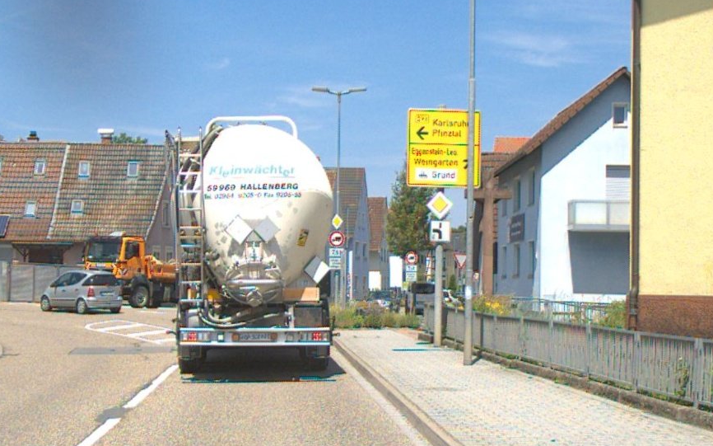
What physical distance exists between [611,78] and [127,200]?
105 ft

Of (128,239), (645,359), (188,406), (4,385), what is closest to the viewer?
(645,359)

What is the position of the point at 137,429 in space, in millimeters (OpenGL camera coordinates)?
(-2306, -2061, -13825)

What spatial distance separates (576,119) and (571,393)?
32914 millimetres

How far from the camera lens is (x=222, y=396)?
17.6 m

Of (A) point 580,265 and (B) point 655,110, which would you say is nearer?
(B) point 655,110

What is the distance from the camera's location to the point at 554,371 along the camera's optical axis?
60.4ft

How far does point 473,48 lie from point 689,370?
379 inches

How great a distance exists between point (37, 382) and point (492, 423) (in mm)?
9939

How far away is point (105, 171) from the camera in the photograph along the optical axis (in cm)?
7275

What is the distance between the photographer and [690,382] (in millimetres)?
13400

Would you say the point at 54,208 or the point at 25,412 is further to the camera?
the point at 54,208

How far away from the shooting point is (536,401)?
1536cm

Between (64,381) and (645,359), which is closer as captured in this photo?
(645,359)

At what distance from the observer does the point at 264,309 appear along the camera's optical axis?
22.4 metres

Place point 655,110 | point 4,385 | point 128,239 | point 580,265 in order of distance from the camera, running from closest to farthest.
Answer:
point 655,110 < point 4,385 < point 580,265 < point 128,239

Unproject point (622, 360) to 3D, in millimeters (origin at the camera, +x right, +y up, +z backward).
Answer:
(3136, -1546, -15744)

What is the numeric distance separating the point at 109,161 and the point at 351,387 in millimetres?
56100

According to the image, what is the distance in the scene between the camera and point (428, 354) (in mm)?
24823

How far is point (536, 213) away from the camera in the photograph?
1946 inches

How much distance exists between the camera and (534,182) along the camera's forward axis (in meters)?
51.4

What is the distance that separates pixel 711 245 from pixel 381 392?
15.6 ft

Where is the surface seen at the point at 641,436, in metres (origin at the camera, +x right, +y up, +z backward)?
(2.57, -1.83, -11.96)
